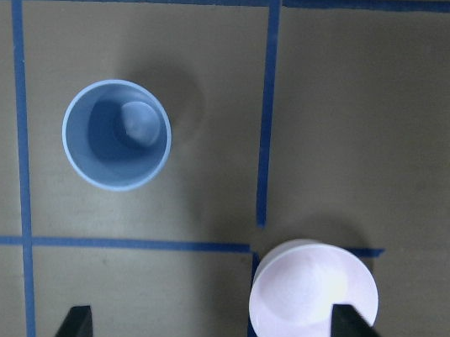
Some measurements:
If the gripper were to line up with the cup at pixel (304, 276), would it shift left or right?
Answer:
Right.
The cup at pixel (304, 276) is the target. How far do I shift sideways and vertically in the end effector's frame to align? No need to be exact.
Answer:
Right: 11 cm, down: 8 cm.
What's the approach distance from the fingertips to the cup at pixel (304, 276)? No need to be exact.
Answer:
Around 23 cm.
